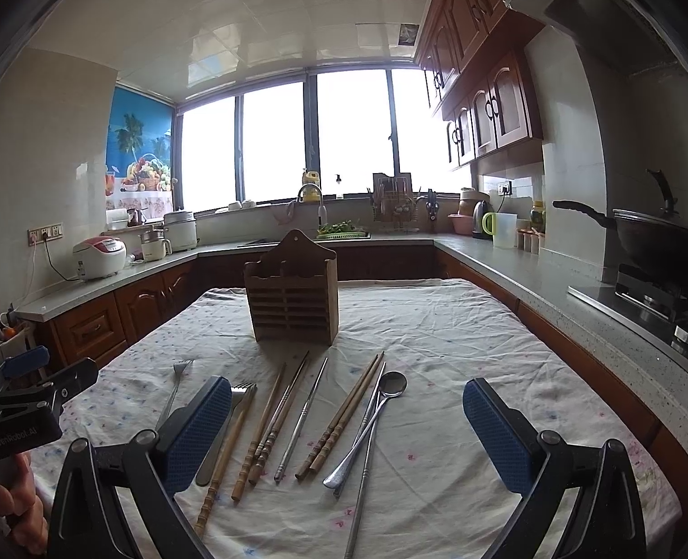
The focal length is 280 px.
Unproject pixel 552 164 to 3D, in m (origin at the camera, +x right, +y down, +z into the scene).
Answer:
(0.736, -0.426, 0.716)

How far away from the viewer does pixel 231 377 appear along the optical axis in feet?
1.17

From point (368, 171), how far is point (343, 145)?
0.30 m

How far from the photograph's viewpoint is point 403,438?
0.776 ft

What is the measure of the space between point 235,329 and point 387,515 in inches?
17.84

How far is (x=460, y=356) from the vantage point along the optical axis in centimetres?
37.8

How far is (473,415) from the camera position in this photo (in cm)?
9.0

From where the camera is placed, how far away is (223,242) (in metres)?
2.16

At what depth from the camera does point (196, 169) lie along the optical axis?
2223 millimetres

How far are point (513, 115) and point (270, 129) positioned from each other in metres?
1.94

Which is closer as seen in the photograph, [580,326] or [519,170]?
[580,326]

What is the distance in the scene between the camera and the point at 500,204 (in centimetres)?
154.5

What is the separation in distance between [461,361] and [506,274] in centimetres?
38.7

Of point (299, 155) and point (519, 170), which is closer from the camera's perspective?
point (519, 170)

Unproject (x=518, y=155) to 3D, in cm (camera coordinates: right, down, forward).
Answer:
(86.4, -63.5, 108.6)

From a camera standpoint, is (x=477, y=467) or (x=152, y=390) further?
(x=152, y=390)

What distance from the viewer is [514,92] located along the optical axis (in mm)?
768

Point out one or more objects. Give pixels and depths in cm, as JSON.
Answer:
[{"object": "cloth-covered counter", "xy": [453, 331], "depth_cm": 46.3}, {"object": "seemingly empty wooden holder", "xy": [293, 300], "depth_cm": 44.3}]
